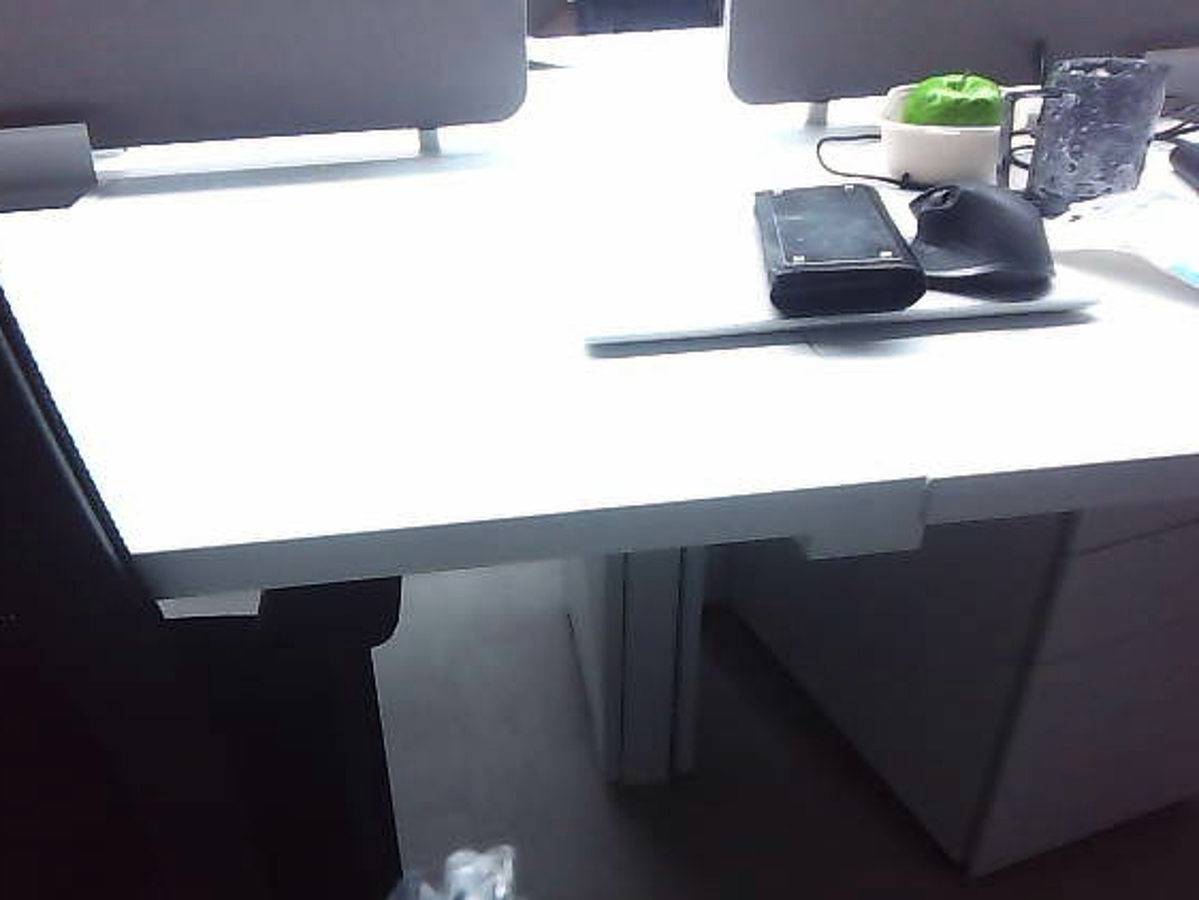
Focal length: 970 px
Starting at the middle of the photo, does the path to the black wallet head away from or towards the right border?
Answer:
towards
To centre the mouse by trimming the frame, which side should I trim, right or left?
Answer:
left
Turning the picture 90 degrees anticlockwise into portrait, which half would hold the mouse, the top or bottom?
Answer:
top
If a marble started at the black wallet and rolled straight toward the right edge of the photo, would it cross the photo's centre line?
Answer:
no
